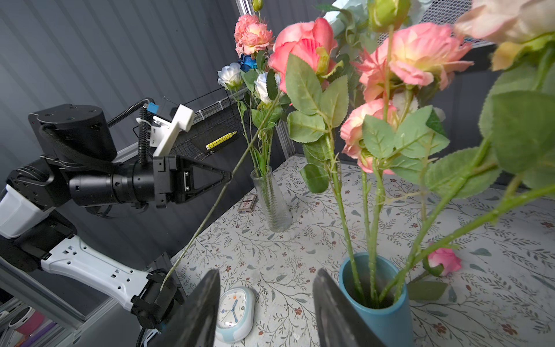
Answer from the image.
In the camera's view, which direction should the gripper travel to reach the blue vase, right or left?
Right
If a spotlight crossed the photo starting at the left edge, would it light the blue vase after or before lighting the centre?
After
